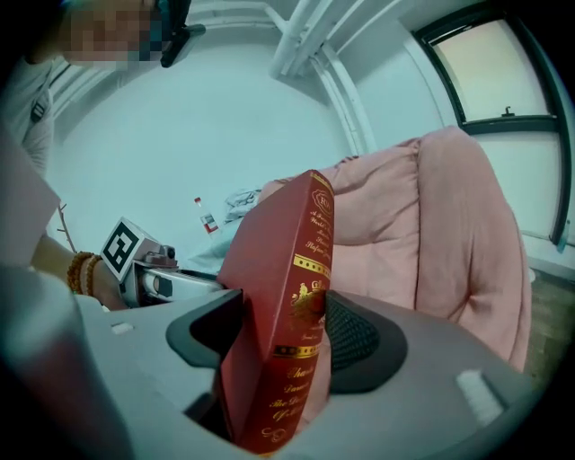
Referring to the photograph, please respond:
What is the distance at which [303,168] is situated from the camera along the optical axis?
1218 millimetres

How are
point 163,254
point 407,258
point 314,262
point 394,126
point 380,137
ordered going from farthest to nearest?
1. point 380,137
2. point 394,126
3. point 407,258
4. point 163,254
5. point 314,262

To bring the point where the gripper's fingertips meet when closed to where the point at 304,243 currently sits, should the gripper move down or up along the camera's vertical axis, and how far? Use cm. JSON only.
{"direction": "up", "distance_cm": 4.2}

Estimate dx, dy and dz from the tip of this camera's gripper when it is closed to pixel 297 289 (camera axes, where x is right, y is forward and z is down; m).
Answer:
(0.014, -0.024, -0.013)

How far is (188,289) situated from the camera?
0.126 m

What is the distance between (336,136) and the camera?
4.256 feet

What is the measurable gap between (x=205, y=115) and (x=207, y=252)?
45.31 inches

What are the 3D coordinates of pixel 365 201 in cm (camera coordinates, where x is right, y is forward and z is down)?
(18.2, 28.6, -5.9)

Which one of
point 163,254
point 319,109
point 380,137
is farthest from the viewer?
point 319,109

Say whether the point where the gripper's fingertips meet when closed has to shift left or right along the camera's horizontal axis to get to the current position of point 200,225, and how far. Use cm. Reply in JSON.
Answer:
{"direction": "left", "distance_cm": 68.8}

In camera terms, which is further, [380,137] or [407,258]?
[380,137]

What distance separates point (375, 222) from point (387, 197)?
2.51 inches

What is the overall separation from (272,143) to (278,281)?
1273 millimetres

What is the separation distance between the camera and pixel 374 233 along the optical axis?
0.292 metres

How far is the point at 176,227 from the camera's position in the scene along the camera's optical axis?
0.915 metres

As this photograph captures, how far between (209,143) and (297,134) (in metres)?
0.798

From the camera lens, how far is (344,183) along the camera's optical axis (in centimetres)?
31.6

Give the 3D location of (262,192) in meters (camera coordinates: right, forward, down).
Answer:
(-0.094, 0.510, -0.133)

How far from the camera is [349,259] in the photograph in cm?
34.4

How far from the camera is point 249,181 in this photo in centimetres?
107.2

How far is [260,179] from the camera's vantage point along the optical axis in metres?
1.102

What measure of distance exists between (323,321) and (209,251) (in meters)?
0.567

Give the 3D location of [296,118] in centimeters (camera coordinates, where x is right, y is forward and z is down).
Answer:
(9.8, 111.8, -107.3)

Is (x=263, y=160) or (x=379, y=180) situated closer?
(x=379, y=180)

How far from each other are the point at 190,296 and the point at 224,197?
1.031m

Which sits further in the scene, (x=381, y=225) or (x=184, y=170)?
(x=184, y=170)

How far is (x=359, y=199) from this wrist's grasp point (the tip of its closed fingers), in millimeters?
286
